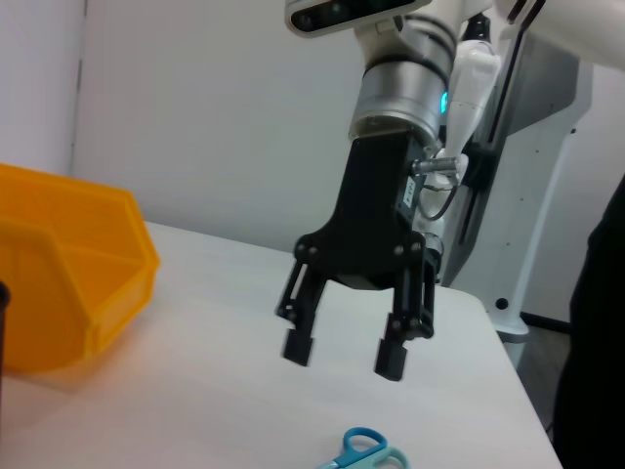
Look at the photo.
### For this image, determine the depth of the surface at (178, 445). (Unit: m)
Close to 0.402 meters.

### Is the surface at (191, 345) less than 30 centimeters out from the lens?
No.

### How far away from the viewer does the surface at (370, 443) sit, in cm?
Close to 44.5 centimeters.

